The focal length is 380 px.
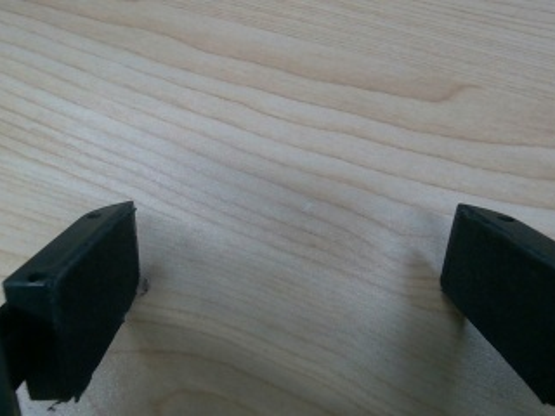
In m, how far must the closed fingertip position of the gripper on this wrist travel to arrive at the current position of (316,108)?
0.046

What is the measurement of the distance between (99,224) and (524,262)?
80 millimetres

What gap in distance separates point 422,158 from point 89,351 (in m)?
0.107

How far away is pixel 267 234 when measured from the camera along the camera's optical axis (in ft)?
0.357

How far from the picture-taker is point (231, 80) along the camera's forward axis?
135 millimetres

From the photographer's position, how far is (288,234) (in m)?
0.109

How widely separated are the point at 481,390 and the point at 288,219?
6.4 cm

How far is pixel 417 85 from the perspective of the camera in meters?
0.137

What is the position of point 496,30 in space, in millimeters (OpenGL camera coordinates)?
(86, 70, -153)

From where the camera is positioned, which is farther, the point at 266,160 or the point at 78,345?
the point at 266,160

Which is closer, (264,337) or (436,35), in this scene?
(264,337)

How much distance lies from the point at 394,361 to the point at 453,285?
2.4cm

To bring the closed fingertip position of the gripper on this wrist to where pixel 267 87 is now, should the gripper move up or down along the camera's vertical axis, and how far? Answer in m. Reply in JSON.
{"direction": "up", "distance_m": 0.049}

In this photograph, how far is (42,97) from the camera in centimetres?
12.8

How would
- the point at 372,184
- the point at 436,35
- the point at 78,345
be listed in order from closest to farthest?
the point at 78,345 < the point at 372,184 < the point at 436,35

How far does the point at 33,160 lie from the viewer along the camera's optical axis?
116mm

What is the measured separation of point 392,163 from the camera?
0.122 m

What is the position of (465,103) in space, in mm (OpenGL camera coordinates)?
(65, 36, -135)

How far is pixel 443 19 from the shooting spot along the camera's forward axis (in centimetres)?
15.4

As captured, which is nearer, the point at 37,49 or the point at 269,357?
the point at 269,357

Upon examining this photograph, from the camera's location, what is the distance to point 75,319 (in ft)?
0.203

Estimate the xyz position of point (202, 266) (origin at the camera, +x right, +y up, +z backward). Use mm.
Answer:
(-21, -16, -104)

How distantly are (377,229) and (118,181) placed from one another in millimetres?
80

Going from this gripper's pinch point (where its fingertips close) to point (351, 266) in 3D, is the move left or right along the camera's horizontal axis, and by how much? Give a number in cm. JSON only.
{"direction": "right", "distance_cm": 1.9}

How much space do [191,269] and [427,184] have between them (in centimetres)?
7.6

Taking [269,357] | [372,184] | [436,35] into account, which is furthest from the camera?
[436,35]

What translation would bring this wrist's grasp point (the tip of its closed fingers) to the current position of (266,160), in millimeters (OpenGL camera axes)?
(-5, 22, -7)
